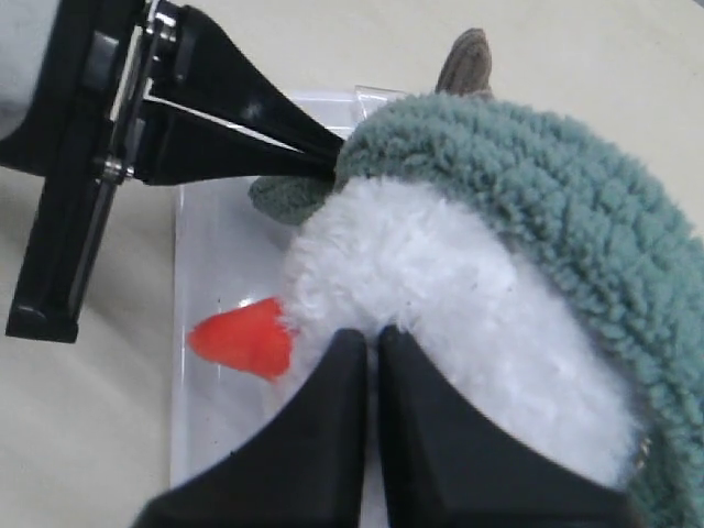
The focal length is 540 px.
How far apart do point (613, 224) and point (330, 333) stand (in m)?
0.066

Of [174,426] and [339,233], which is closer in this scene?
[339,233]

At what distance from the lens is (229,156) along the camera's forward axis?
180mm

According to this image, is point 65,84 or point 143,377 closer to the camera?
point 65,84

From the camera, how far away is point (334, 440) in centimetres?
7.2

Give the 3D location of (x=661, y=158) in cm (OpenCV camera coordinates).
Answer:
(20.0, -5.4, 35.3)

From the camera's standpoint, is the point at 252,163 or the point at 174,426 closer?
the point at 252,163

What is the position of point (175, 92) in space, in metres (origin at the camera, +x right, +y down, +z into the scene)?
(-0.053, -0.045, 0.165)

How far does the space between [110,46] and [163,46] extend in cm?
1.6

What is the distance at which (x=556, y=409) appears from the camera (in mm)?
115

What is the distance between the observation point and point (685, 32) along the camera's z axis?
38.8 cm

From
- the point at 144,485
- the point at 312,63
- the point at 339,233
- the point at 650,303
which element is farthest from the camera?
the point at 312,63

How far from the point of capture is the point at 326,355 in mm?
101

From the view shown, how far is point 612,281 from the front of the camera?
0.370 ft

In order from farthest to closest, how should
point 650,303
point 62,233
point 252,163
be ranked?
point 252,163 > point 62,233 > point 650,303

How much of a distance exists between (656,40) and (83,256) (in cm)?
39.1

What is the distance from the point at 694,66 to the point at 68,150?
0.402 m

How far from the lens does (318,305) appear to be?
0.419 ft

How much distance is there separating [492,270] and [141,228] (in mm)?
211

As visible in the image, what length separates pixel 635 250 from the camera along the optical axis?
0.374 feet

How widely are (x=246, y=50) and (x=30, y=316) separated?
0.208 m

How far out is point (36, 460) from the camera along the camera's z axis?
0.245m

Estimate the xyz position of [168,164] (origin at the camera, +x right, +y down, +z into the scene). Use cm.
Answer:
(-5.8, -2.5, 17.4)
